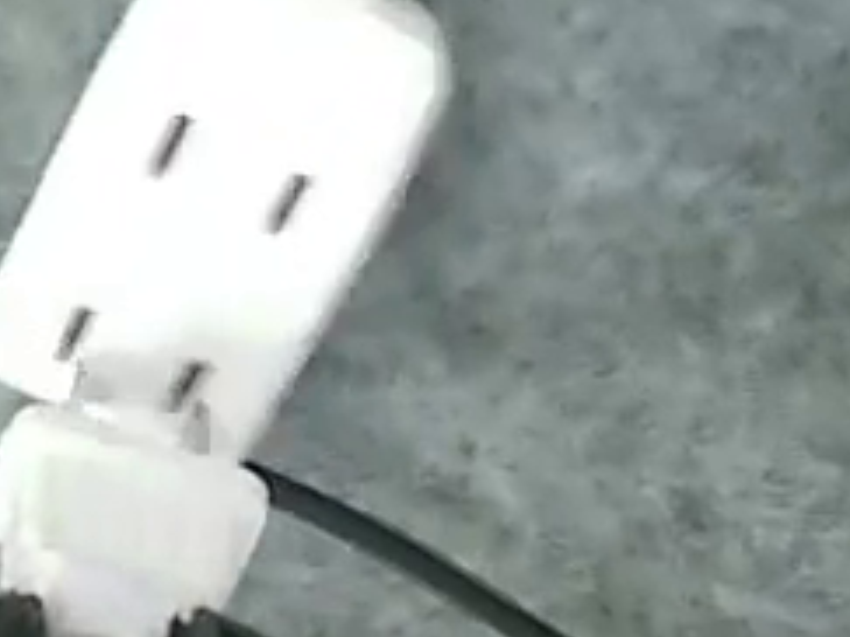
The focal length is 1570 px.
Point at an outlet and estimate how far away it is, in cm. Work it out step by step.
Pixel: (264, 99)
Opposite edges: (85, 89), (379, 237)
Size in pixels = sqrt((379 - 85)^2 + (237 - 89)^2) = 329 px
Physical size: about 3.2 cm
Depth = focal length * physical size / size in pixels = 1570 * 3.2 / 329 = 15.3 cm
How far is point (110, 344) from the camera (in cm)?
16.1
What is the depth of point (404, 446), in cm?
18.5
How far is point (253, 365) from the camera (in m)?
0.162
